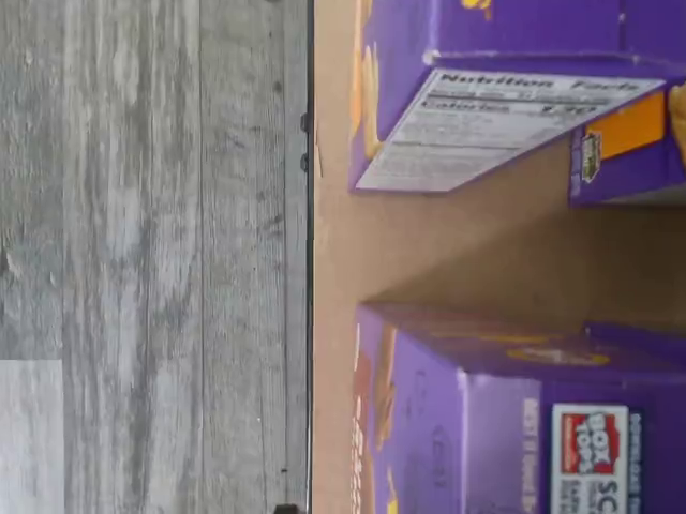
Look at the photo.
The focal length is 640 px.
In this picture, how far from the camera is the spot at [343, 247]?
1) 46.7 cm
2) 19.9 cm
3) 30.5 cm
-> 3)
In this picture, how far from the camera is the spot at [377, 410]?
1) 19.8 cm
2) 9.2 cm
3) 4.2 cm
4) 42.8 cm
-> 1)
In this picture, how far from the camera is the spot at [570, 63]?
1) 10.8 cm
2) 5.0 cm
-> 1)
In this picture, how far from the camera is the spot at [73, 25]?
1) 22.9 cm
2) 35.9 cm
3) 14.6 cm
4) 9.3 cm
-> 2)
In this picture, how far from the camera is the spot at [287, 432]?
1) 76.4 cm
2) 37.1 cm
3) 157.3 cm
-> 2)
